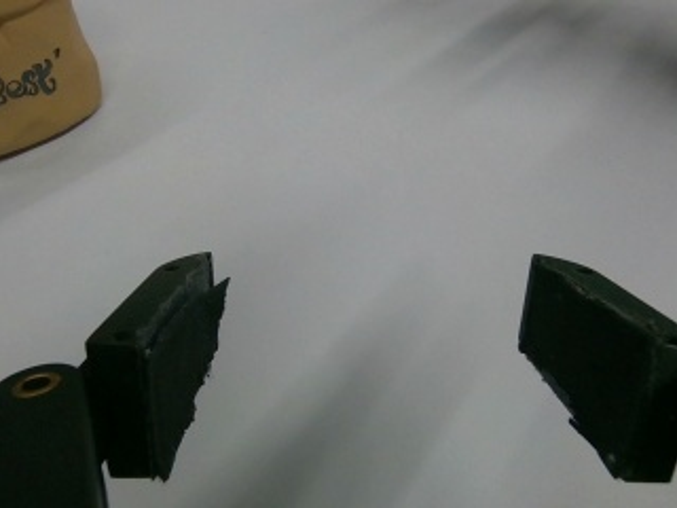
Estimate the distance from the camera to the point at x=654, y=367. [inches] Leave out the unit.
2.8
Along the viewing direction, how far away is the point at x=400, y=100, in inches? Leave out the unit.
10.4
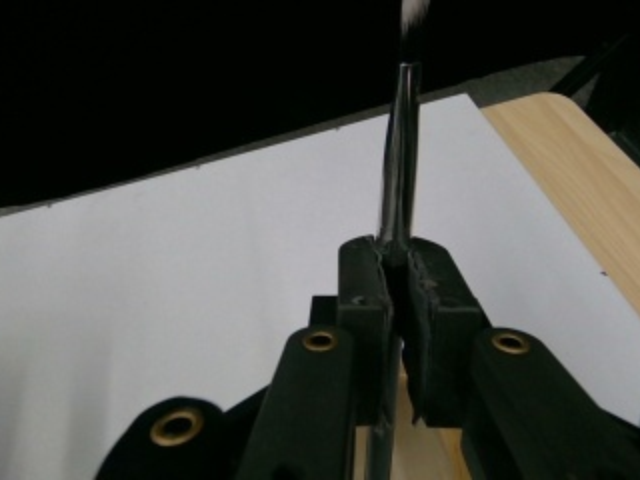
Estimate the distance from the camera to the point at x=599, y=237. [inches] Leave out the unit.
12.0
Along the viewing direction, how far away is the point at x=623, y=383, in inches? Leave out the unit.
8.9
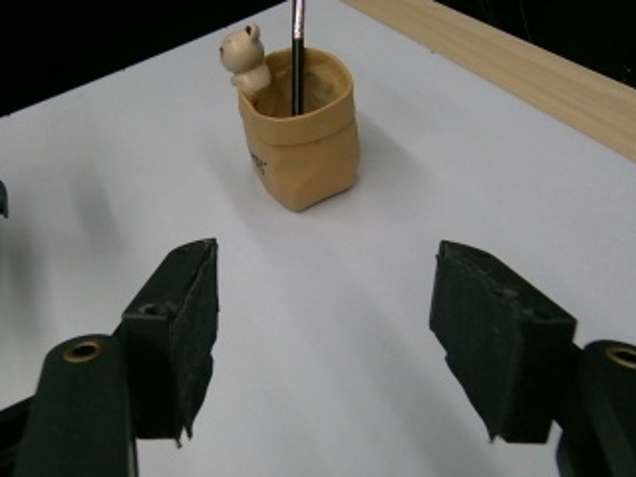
Estimate the distance from the camera to the point at x=374, y=291. [inches] Leave out the unit.
9.7
Along the viewing direction, how far away is the point at x=519, y=44, in inches? Leave out the unit.
16.7
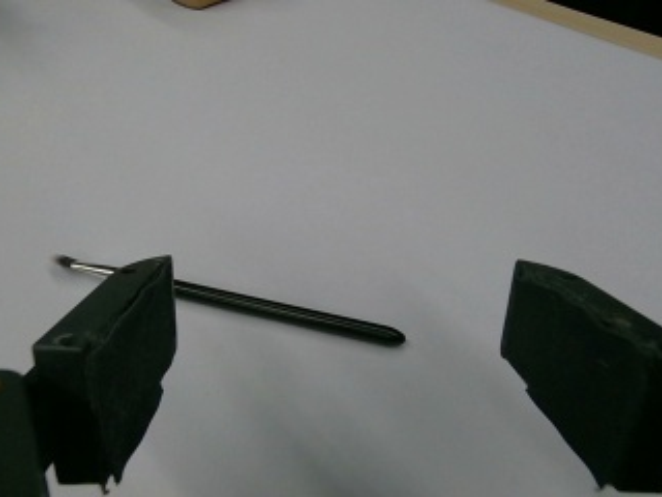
Estimate the distance from the camera to the point at x=11, y=313. [inches] Leave out the unit.
6.8
Along the viewing direction, how far away is the point at x=495, y=166, in inches? Leave out the unit.
9.6
